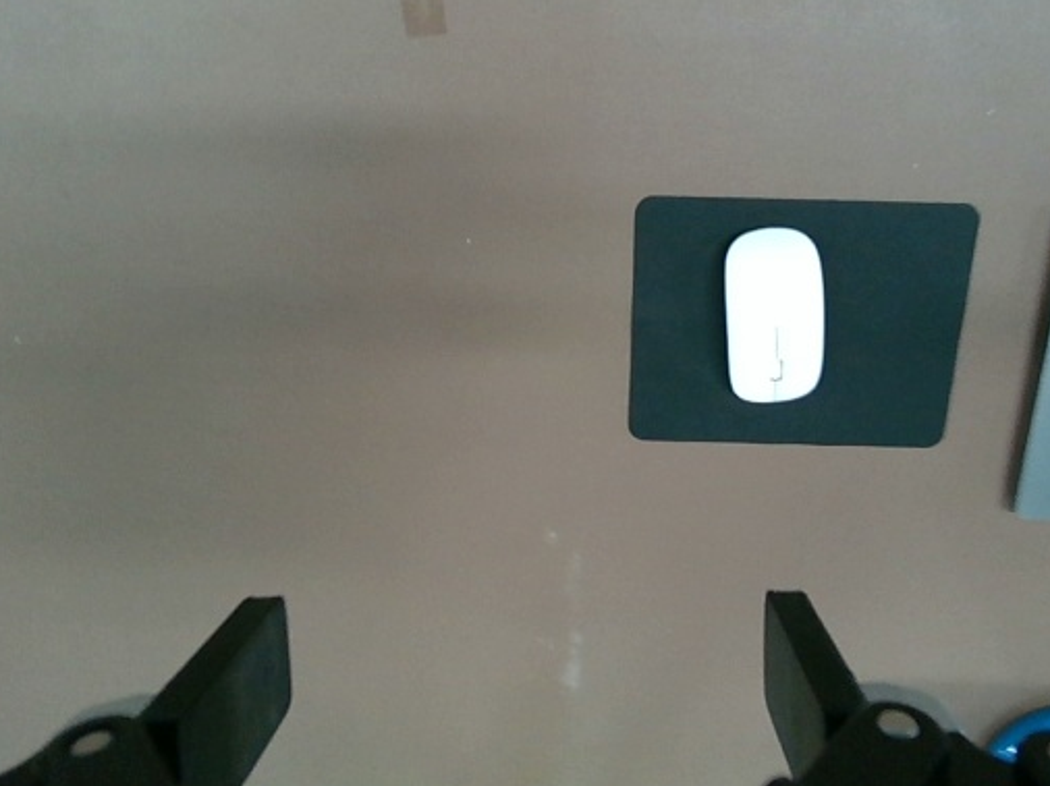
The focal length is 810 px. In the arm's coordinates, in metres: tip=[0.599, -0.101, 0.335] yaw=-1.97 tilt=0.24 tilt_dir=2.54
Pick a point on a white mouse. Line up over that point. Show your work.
White mouse: at (775, 272)
Spot straight below the gripper: (590, 228)
Gap right in the image ≈ 0.110 m
Gap up in the image ≈ -0.024 m
Image right, in the arm's axes = (cos(yaw), sin(yaw)) = (cos(-1.97), sin(-1.97)) = (-0.389, -0.921)
Image up, in the arm's axes = (-sin(yaw), cos(yaw)) = (0.921, -0.389)
Move = gap right × image right + gap up × image up = 0.110 × (-0.389, -0.921) + (-0.024) × (0.921, -0.389) = (-0.065, -0.092) m
New position = tip + move = (0.599, -0.101) + (-0.065, -0.092) = (0.534, -0.193) m
Length of the move = √((-0.065)² + (-0.092)²) = 0.113 m
Lined up to begin with (within 0.02 m)? 0.113 ≥ 0.02, so no
